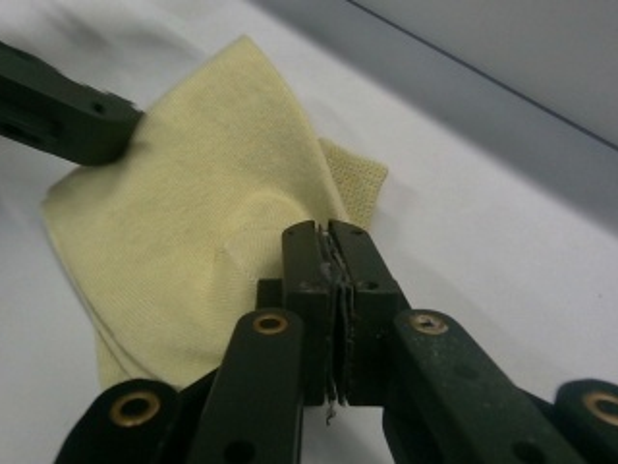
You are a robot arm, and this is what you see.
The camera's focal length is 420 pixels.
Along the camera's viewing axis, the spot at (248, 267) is 10.3 cm out.
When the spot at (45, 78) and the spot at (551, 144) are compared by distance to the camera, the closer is the spot at (45, 78).
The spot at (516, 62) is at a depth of 14.7 cm.
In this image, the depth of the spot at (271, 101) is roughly 10.9 cm.
